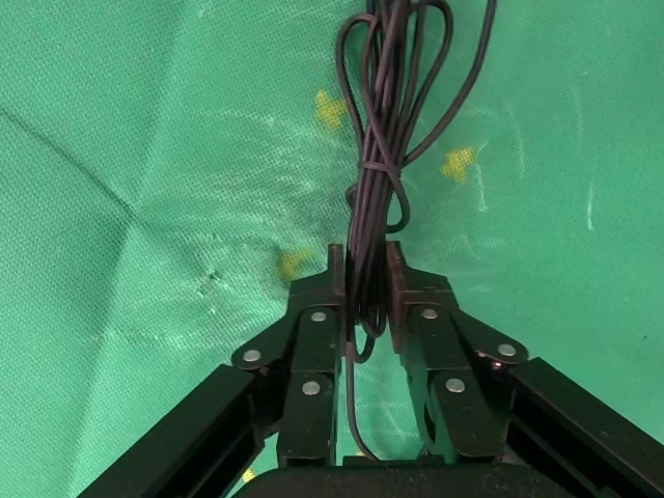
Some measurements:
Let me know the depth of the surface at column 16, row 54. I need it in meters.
Roughly 0.131 metres from the viewpoint.

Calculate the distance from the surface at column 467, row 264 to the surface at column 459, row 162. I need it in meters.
That's roughly 0.042 metres.

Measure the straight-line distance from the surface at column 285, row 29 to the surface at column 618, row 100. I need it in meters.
Just about 0.140 metres.

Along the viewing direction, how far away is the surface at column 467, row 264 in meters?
I'd estimate 0.185 metres.

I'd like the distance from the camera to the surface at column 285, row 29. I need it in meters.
Roughly 0.148 metres from the viewpoint.

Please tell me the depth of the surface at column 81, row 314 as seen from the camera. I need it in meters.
That's 0.152 metres.

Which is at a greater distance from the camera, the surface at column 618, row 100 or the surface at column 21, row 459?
Farther: the surface at column 618, row 100

